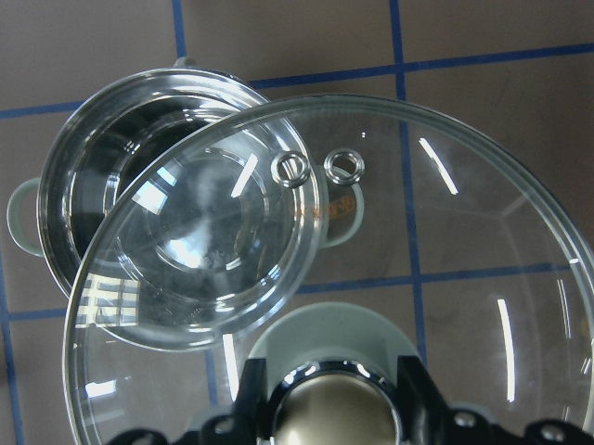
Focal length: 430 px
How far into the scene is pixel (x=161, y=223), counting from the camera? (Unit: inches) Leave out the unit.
8.4
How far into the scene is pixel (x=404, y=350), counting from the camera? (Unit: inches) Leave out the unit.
5.9
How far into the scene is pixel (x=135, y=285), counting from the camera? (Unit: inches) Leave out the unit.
8.5
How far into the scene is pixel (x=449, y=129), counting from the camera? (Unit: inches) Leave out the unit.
7.6
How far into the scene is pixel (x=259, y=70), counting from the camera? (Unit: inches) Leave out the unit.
18.9
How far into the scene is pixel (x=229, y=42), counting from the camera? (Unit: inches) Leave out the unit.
18.9
